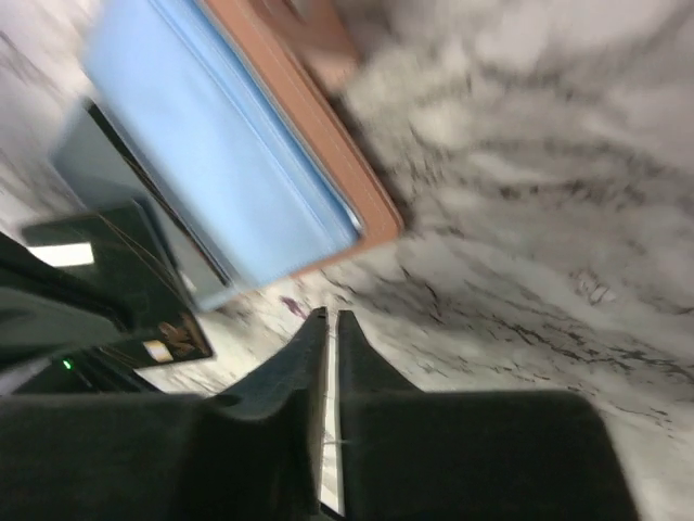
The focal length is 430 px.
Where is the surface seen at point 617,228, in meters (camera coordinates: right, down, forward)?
(0.060, -0.008, 0.095)

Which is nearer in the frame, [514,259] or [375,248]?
[514,259]

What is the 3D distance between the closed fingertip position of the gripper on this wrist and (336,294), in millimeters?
15

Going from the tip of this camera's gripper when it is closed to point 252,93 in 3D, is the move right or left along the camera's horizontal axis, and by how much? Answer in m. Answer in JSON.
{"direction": "left", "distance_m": 0.021}

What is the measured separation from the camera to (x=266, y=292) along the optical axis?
0.615 feet

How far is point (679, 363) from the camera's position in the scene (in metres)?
0.105

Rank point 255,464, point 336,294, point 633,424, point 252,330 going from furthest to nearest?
1. point 252,330
2. point 336,294
3. point 633,424
4. point 255,464

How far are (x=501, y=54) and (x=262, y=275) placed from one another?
0.344ft

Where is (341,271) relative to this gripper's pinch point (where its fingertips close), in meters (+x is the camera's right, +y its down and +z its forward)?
(0.002, -0.017, 0.004)

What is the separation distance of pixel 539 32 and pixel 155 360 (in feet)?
0.686

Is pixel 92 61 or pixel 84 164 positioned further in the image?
pixel 84 164

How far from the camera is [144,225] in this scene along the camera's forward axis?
17.1cm

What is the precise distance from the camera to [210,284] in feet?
0.586

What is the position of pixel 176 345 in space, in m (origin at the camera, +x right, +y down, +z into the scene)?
(-0.084, 0.040, 0.204)

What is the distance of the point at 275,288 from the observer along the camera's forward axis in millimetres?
181

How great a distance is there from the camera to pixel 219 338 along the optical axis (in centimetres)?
24.2

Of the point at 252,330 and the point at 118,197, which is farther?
the point at 252,330

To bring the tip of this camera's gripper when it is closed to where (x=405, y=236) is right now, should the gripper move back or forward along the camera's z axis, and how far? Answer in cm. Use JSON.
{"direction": "back", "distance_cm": 2.1}

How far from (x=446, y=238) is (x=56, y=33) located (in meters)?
0.166

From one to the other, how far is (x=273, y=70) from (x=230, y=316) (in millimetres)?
140

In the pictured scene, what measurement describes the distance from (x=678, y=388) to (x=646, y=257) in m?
0.041

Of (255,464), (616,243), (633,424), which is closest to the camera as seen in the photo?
(255,464)

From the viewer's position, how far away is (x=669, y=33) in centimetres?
7.2

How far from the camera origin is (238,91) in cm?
11.5

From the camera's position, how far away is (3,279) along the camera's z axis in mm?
175

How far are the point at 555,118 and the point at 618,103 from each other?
11mm

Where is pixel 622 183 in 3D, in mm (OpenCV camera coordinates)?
(58, -17, 89)
